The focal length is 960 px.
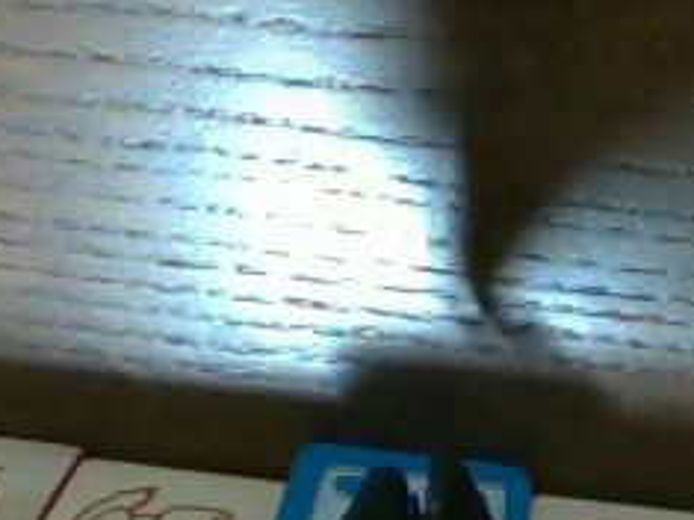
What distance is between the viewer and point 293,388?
122mm

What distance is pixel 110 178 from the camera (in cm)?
11.2

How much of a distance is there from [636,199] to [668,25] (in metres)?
0.02

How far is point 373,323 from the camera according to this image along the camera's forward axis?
114 mm

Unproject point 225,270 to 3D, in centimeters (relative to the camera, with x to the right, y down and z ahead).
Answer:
(-1.4, 0.1, 11.5)

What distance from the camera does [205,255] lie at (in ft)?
0.38

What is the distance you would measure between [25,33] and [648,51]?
6.6 cm

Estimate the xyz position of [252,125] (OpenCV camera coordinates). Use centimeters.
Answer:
(-1.0, -1.5, 10.4)

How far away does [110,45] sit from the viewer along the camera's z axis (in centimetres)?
10.3

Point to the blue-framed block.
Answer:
[320, 506]

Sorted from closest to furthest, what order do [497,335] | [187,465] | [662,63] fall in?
[662,63] < [497,335] < [187,465]

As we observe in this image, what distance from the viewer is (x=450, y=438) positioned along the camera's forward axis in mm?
121

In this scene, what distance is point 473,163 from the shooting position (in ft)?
0.33

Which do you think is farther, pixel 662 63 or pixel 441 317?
pixel 441 317

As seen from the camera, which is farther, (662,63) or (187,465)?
(187,465)

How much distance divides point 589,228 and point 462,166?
15mm

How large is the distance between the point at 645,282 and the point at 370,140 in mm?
34

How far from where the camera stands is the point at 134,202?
11.3 centimetres
